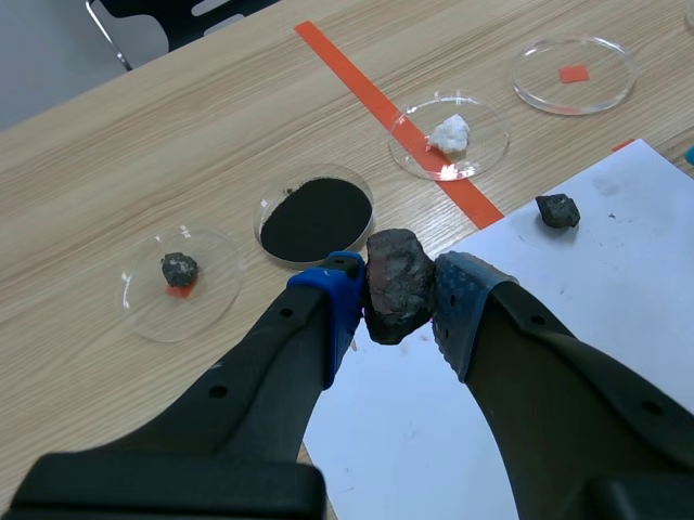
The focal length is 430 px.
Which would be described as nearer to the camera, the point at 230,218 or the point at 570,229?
the point at 570,229

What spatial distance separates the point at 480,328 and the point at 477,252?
6.71 inches

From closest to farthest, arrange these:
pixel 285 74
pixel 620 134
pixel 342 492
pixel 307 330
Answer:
pixel 307 330
pixel 342 492
pixel 620 134
pixel 285 74

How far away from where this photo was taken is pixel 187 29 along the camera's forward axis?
98.4cm

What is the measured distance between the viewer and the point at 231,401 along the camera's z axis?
0.245 feet

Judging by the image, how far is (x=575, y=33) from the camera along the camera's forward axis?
14.66 inches

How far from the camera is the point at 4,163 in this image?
0.42 metres

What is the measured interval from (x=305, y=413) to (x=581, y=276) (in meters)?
0.21

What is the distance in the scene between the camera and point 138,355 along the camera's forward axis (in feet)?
0.93

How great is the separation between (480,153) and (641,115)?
12.1cm

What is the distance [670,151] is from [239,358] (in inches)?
13.24

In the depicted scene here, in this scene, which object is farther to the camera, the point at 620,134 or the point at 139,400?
the point at 620,134

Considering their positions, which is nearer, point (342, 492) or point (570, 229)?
point (342, 492)

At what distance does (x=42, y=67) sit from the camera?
88.9cm

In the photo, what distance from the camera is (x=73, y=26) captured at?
34.09 inches

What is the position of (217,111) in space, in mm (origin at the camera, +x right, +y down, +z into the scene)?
(-127, -149, 402)

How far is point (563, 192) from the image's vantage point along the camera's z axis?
0.29 metres

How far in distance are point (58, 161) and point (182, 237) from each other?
0.609 feet

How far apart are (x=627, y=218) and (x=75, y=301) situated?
0.39 metres

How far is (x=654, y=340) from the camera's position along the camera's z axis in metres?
0.23

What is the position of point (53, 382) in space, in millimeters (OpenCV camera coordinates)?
(-200, 78, 284)

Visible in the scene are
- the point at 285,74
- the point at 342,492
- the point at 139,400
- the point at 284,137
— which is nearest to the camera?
the point at 342,492

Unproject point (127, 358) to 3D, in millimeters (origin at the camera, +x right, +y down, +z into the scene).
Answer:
(-150, 61, 285)
